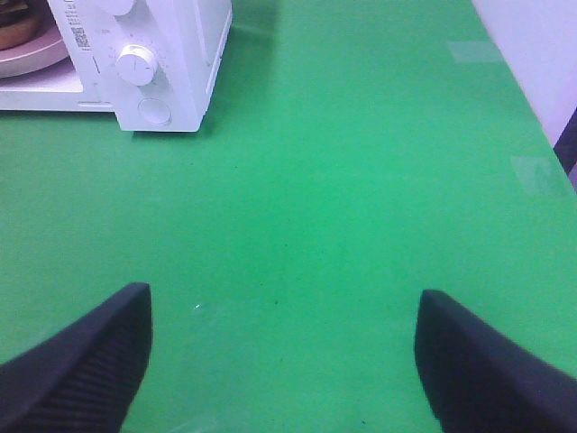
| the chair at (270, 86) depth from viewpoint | not in view |
| the spot at pixel (313, 115) depth estimate | 0.558 m |
| the green mat at (361, 180) z-depth | 0.484 m |
